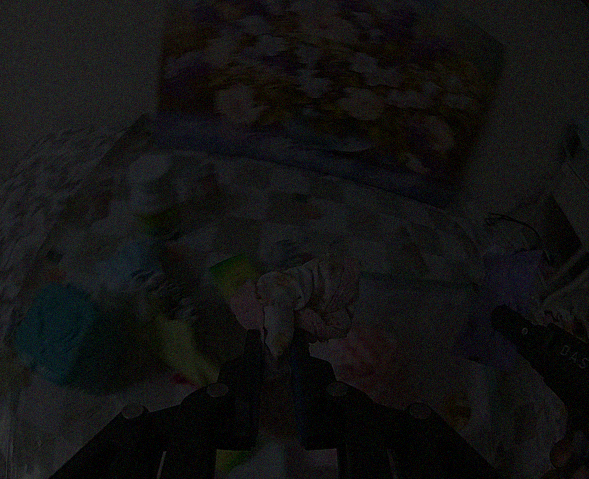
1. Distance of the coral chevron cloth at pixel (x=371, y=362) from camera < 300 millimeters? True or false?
True.
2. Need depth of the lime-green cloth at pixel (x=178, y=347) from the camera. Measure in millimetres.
208
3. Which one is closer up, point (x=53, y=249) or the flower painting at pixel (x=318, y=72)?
point (x=53, y=249)
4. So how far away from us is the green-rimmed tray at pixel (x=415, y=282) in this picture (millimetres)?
346
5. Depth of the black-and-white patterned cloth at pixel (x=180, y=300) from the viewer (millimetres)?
251
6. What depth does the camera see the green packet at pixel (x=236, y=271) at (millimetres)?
297
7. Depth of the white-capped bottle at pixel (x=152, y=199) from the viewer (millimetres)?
272
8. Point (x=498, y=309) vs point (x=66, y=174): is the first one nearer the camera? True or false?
True.
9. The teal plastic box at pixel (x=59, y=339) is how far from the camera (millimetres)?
142
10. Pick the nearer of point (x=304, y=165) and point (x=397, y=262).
point (x=397, y=262)
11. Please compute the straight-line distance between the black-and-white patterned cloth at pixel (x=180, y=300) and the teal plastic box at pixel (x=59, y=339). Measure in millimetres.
130
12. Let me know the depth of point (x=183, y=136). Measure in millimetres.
447
